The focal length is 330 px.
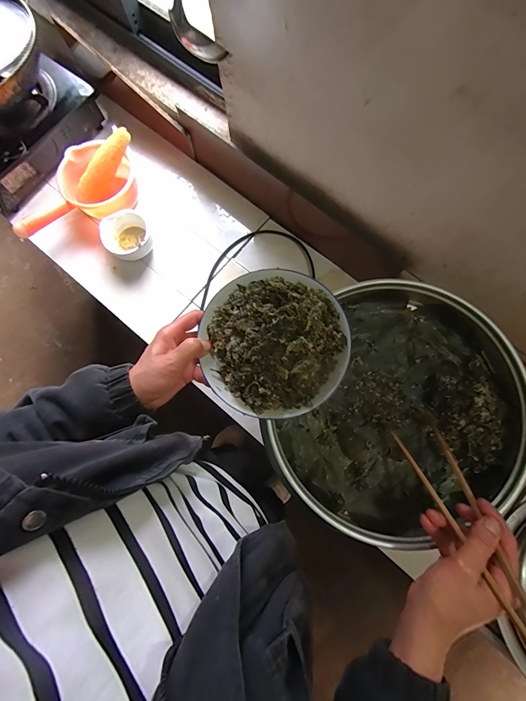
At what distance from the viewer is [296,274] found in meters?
0.413

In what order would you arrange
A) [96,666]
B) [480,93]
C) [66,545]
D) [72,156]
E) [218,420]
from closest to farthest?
[96,666] < [66,545] < [480,93] < [72,156] < [218,420]

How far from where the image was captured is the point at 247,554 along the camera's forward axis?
0.335m

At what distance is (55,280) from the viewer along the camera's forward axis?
1494 mm

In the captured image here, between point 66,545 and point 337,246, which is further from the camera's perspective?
point 337,246

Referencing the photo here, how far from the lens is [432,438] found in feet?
1.537

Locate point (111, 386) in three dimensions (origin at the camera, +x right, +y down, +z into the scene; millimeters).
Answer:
(-171, 40, 376)

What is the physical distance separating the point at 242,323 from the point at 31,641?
0.897 feet

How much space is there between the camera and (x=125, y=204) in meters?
0.767

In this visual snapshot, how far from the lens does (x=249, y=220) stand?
81.1cm

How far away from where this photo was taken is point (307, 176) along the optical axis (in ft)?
2.050

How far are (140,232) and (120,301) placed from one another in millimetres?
174

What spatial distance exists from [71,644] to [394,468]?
399 mm

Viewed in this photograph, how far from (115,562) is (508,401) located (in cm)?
49.8

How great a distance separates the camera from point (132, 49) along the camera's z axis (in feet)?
2.534

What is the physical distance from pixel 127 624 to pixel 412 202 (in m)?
0.589

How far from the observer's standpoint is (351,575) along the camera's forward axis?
108.2 cm

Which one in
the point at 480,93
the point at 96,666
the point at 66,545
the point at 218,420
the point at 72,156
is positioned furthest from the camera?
the point at 218,420

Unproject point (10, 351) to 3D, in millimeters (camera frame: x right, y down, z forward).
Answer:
(-1120, 2, 1488)

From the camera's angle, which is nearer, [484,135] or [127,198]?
[484,135]

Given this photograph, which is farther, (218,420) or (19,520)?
(218,420)

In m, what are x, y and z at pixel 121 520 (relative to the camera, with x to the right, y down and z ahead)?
(-0.103, 0.123, 0.244)

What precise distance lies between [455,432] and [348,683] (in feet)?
0.994
